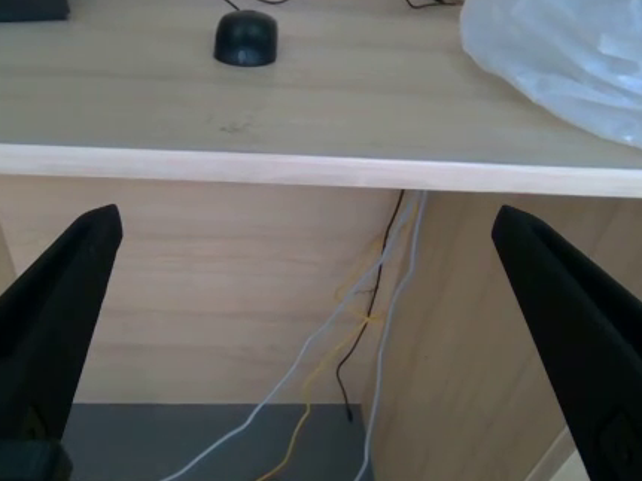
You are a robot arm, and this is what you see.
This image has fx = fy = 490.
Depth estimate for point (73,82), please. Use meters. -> 0.296 m.
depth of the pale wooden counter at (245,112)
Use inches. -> 11.3 in.
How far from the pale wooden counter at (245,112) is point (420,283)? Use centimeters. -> 56.1 cm.
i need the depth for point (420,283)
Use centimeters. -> 79.1 cm.
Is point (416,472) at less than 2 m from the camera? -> Yes.
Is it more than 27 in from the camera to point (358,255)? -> Yes.
